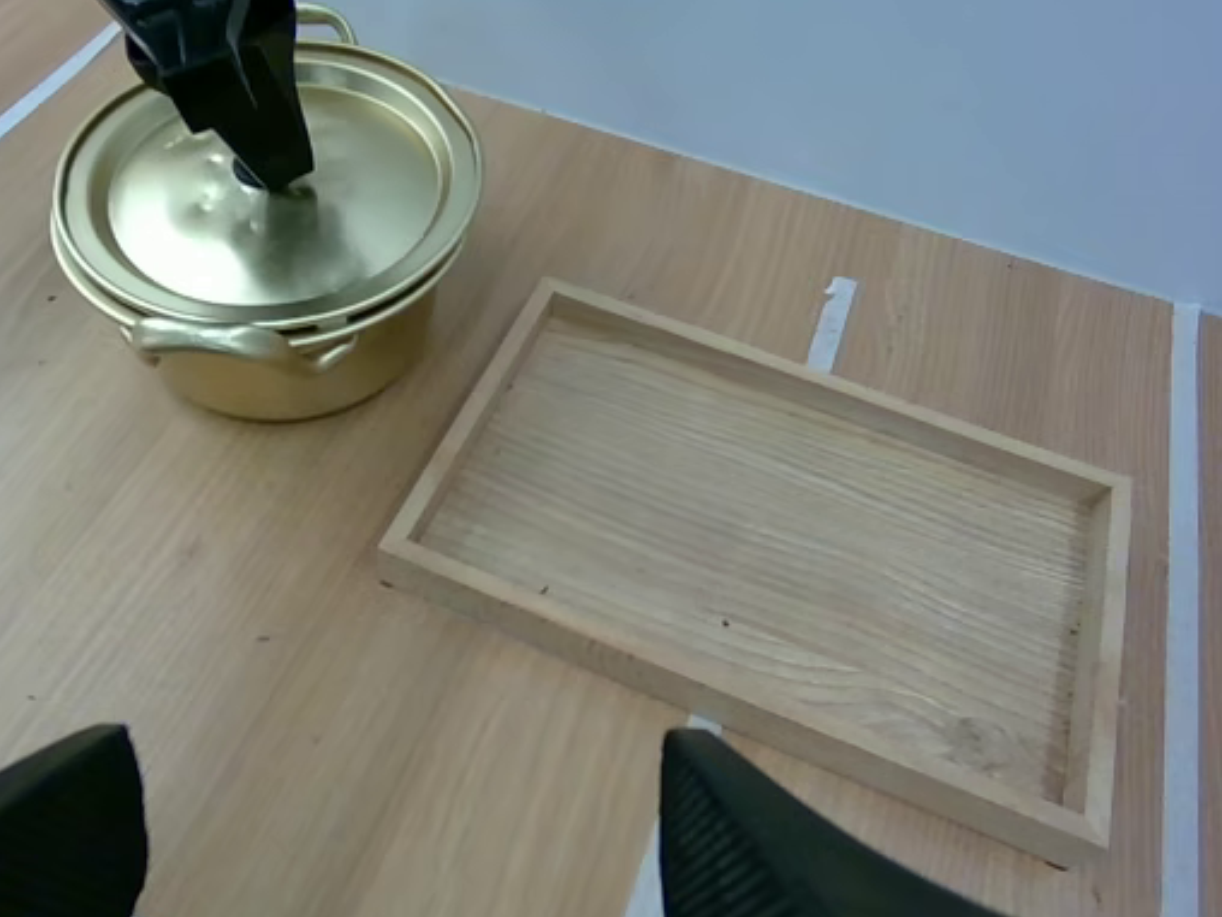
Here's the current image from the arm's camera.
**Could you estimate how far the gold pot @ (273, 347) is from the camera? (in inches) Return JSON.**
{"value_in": 12.3}

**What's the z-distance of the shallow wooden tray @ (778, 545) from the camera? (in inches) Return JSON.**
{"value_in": 14.4}

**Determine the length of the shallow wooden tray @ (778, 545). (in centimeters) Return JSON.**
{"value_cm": 25.9}

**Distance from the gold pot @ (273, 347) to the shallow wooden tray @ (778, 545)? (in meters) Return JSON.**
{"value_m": 0.204}

